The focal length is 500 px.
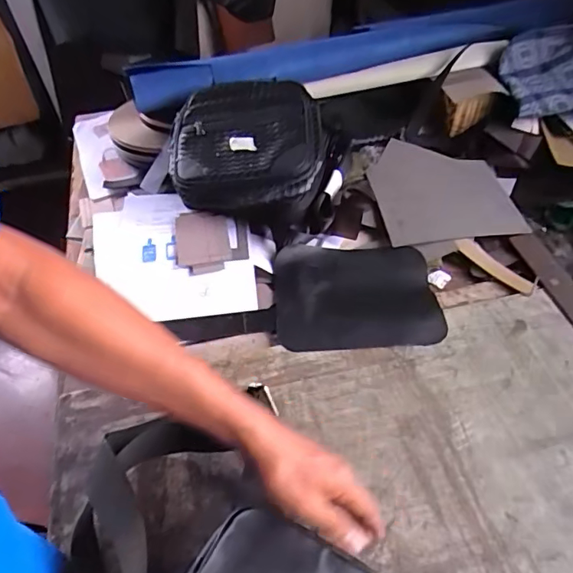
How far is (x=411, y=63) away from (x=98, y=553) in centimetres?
103.0

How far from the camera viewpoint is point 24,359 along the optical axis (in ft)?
5.589

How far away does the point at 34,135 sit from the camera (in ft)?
5.057

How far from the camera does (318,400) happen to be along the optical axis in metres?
0.605

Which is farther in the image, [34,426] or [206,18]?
[34,426]

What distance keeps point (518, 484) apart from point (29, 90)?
1.582m

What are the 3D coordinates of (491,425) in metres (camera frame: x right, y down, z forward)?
(0.236, 0.160, 0.579)

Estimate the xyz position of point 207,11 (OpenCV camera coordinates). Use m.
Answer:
(-0.228, -0.799, 1.458)

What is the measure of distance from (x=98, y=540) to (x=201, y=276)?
14.75 inches

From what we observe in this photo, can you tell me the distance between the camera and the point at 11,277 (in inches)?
13.32

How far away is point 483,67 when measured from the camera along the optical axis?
1032 millimetres

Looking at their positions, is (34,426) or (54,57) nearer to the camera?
(54,57)

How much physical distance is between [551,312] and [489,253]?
0.147 m

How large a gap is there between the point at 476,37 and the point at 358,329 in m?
0.831

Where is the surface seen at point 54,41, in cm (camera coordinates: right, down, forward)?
(-64.8, -68.2, 140.0)

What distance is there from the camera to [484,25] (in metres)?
1.148

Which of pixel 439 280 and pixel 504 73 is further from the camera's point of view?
pixel 504 73

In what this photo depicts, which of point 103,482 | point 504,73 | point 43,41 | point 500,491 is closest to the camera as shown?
point 103,482

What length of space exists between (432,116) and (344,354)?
0.637 m

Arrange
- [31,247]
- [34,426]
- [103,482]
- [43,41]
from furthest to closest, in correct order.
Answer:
[34,426] > [43,41] > [103,482] > [31,247]

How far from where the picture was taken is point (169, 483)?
534mm

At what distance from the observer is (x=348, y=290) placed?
73.4cm

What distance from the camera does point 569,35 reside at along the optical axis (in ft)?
3.314
